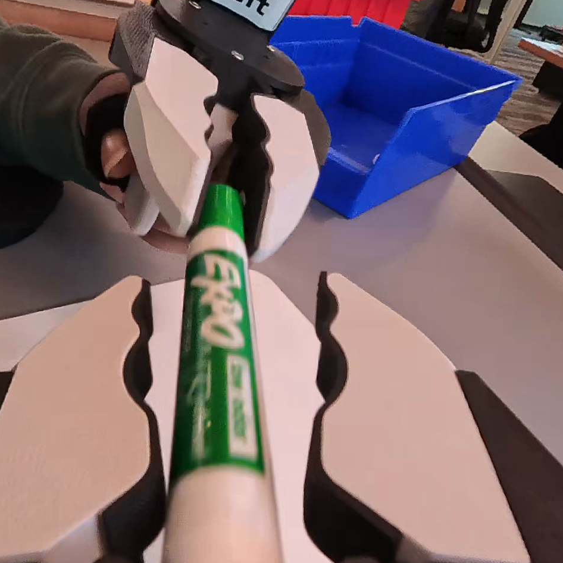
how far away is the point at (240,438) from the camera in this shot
7.8 cm
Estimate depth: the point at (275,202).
15.0 cm
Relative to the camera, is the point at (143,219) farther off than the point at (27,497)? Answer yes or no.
Yes
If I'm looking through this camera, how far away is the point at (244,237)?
15.2 cm
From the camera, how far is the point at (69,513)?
6.2 cm
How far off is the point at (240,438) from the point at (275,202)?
8.8 cm
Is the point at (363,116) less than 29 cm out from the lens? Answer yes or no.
No
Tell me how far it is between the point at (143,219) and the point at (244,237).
4.7 cm
